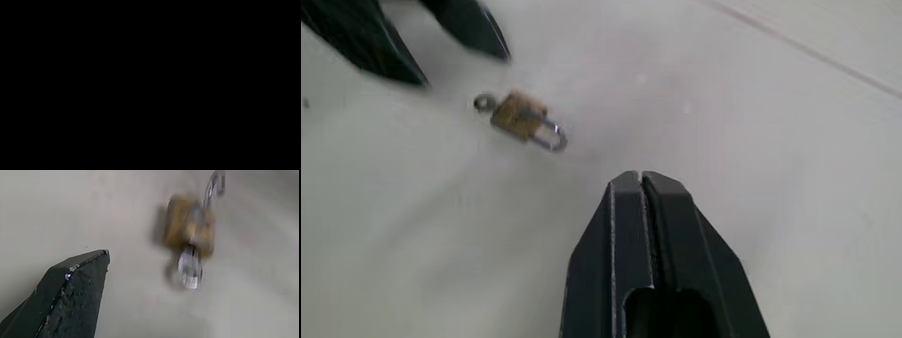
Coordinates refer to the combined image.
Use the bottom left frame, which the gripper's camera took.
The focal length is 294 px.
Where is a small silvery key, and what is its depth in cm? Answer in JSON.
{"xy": [186, 268], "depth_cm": 11.5}
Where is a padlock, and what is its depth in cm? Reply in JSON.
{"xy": [189, 224], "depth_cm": 12.0}
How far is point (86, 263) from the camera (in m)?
0.083
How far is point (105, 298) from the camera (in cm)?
9.4
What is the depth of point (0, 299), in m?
0.075
